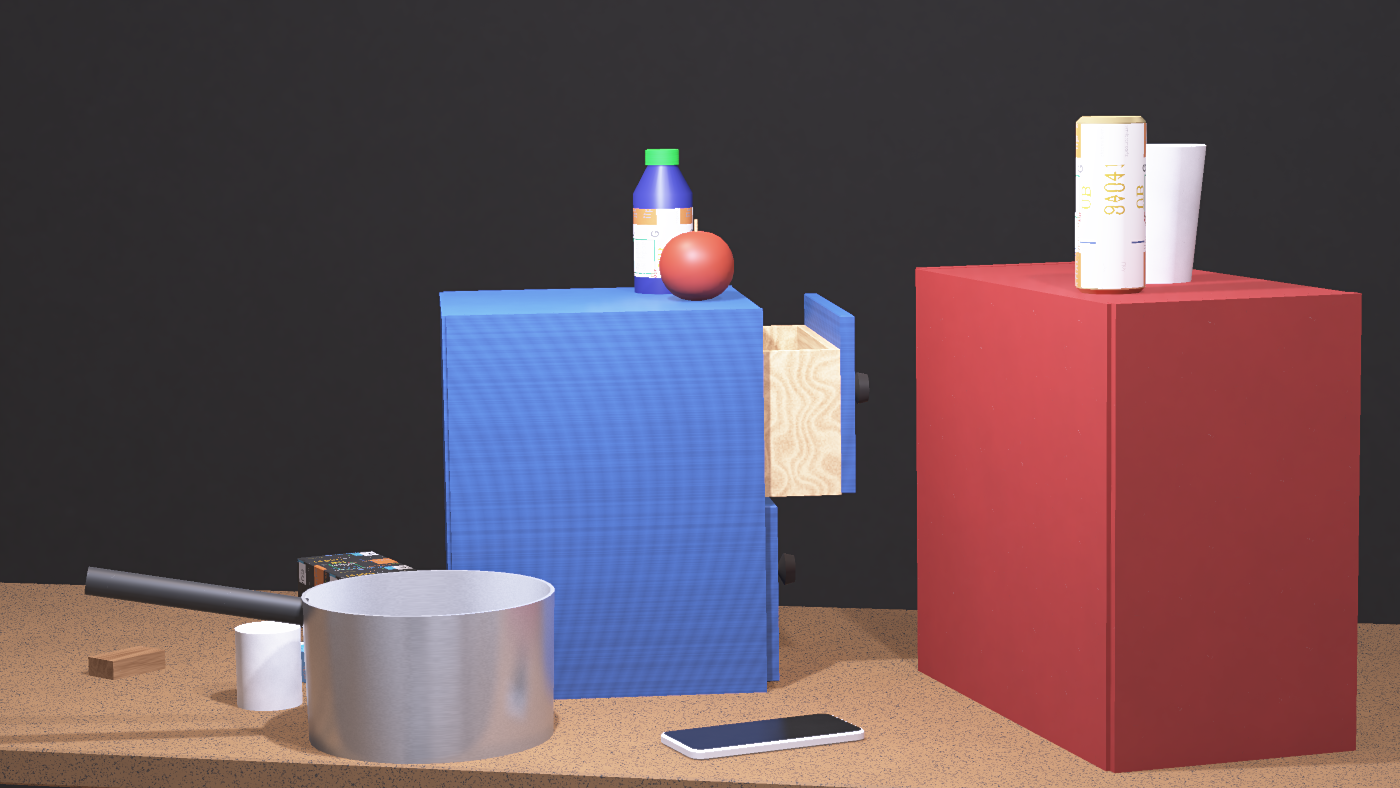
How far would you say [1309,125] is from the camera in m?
4.944

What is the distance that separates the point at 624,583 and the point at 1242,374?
1.859ft

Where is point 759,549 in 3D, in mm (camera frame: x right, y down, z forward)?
(50, 130, 2453)

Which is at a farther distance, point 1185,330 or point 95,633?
point 95,633

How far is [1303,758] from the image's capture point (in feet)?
7.264

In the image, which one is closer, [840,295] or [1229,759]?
[1229,759]

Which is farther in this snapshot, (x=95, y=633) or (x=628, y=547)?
(x=95, y=633)

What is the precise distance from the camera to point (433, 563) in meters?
5.166

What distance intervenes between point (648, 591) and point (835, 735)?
0.247 meters

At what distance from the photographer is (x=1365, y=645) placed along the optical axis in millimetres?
2624

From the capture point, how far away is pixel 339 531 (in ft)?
16.975

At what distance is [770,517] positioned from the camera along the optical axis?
246.0cm

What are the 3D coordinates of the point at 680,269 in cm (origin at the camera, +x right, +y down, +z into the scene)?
(-1.7, -10.6, 248.8)

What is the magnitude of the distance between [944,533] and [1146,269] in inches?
11.93

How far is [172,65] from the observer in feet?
16.737

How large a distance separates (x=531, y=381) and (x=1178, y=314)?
1.839 feet

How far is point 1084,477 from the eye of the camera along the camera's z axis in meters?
2.194
